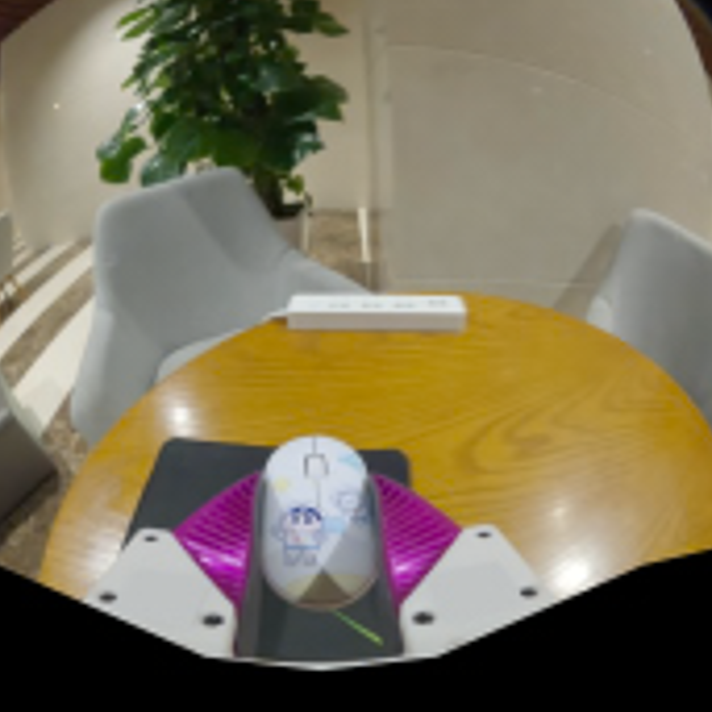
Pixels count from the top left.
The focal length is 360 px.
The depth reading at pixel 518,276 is 974 mm.
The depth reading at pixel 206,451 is 329 mm.
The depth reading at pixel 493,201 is 836 mm.
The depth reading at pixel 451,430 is 352 mm.
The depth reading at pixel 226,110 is 1109 mm.
